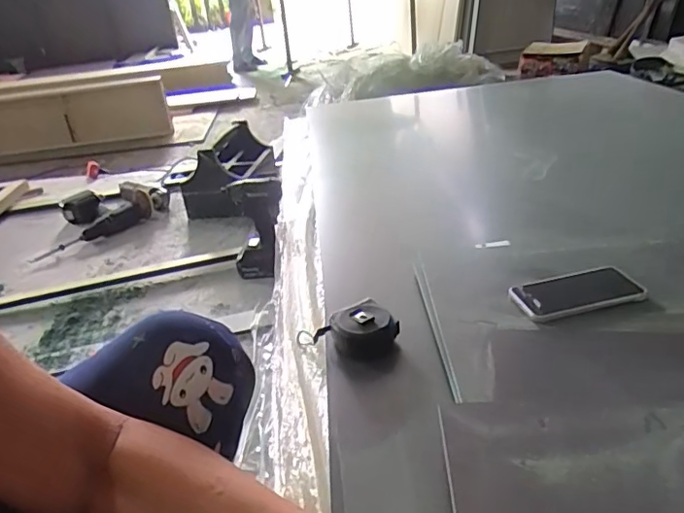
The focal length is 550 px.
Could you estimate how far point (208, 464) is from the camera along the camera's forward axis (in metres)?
0.346

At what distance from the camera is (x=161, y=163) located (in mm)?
2116

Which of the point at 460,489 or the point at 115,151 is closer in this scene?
the point at 460,489

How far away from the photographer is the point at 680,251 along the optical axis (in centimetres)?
79.7

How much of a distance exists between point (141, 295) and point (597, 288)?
0.908 m

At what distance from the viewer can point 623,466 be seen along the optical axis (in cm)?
49.2

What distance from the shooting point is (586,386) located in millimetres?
595

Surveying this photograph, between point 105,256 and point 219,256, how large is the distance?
0.317 meters

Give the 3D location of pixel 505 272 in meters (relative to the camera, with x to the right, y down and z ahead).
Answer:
(0.265, 0.026, 0.896)

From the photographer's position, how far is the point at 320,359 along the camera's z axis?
0.759m

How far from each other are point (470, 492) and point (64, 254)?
117.7 centimetres

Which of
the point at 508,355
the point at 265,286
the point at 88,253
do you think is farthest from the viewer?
the point at 88,253

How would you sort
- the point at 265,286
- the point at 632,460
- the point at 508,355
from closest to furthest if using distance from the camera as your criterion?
the point at 632,460, the point at 508,355, the point at 265,286

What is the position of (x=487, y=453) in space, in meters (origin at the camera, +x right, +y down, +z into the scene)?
(0.138, 0.187, 0.526)

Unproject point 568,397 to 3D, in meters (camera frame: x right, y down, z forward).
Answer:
(0.238, 0.148, 0.581)

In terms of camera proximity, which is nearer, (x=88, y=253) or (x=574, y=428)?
(x=574, y=428)

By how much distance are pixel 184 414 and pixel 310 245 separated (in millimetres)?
676

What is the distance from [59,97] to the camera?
7.625ft

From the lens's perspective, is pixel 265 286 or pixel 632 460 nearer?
pixel 632 460

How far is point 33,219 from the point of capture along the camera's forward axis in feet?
5.203

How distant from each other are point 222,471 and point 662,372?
1.616 feet

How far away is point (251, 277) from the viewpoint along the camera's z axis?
1.215 meters

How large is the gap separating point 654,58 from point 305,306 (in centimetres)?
181.0
